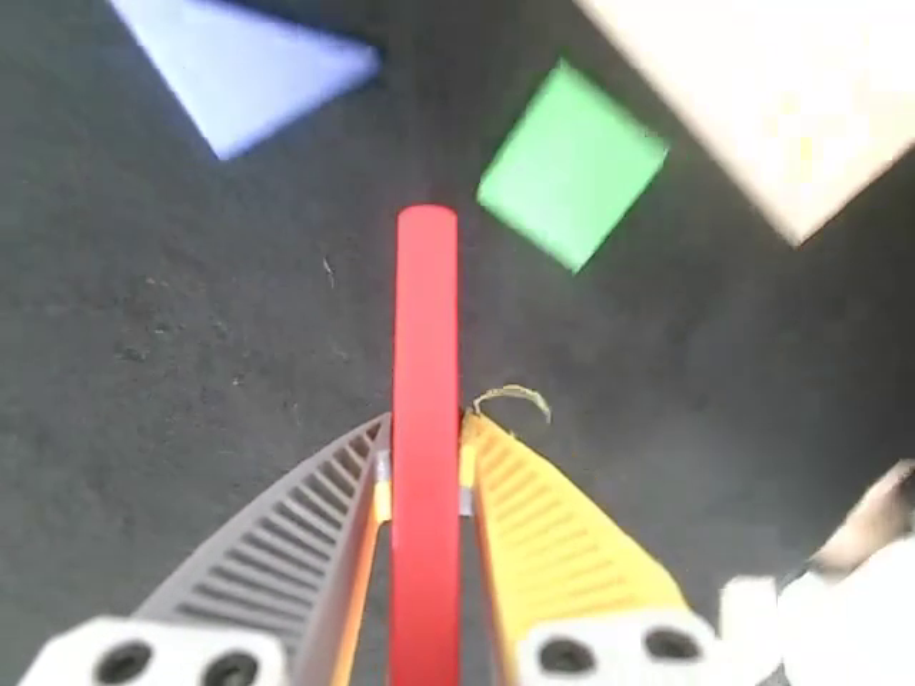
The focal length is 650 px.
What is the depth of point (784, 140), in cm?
17.0
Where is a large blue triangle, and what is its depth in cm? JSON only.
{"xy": [246, 72], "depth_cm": 15.6}
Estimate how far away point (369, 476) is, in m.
0.11
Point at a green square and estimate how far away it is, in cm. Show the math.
Position in the image: (574, 165)
Opposite edges: (514, 127), (627, 209)
Size in pixels = sqrt((627 - 514)^2 + (209 - 127)^2) = 140 px
Physical size ≈ 3.6 cm
Depth = focal length * physical size / size in pixels = 650 * 3.6 / 140 = 16.7 cm
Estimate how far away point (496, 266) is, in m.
0.18
